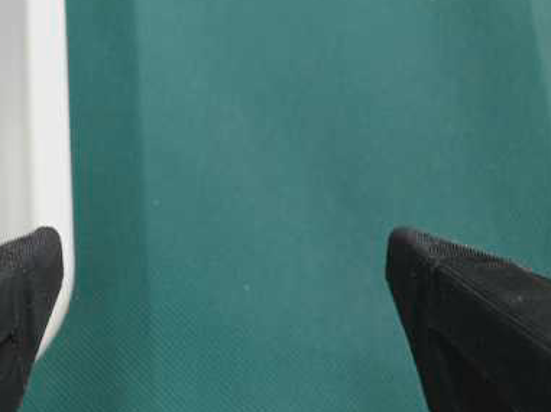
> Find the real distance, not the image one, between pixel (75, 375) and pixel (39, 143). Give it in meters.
About 0.067 m.
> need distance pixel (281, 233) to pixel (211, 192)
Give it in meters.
About 0.023 m.
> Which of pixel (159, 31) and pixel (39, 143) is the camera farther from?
Pixel (159, 31).
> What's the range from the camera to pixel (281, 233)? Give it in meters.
About 0.257 m.
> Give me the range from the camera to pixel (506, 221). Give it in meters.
About 0.258 m.
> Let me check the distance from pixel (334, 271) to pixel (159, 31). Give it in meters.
About 0.089 m.
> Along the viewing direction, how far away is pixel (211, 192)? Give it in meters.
About 0.260 m.
